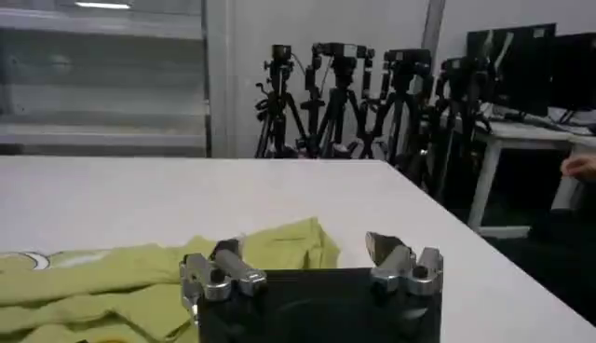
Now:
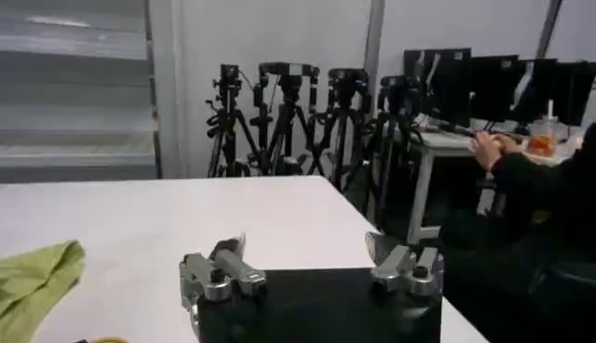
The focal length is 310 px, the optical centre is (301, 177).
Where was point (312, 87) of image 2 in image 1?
[366, 70]
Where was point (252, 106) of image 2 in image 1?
[303, 90]
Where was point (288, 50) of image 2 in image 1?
[340, 33]
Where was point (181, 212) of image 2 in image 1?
[234, 191]
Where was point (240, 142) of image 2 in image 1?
[289, 126]
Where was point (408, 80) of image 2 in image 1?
[476, 62]
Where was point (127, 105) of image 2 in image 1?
[179, 88]
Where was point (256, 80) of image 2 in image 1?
[308, 62]
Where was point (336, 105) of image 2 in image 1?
[391, 90]
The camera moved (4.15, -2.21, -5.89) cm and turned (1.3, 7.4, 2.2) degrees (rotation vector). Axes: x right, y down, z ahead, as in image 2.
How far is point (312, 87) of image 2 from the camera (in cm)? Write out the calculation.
Same point in image 1: (366, 70)
Lens distortion: small
Corrected for the turn = (366, 70) rotated by (-1.3, -7.4, -2.2) degrees = (321, 78)
Parallax in x = 321 - 312 = 9 px, too small to triangulate
Estimated depth ≈ 145.9 cm
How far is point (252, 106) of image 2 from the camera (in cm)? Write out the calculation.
Same point in image 1: (303, 90)
Lens distortion: small
Corrected for the turn = (303, 90) rotated by (-1.3, -7.4, -2.2) degrees = (260, 98)
Parallax in x = 260 - 252 = 8 px, too small to triangulate
Estimated depth ≈ 170.6 cm
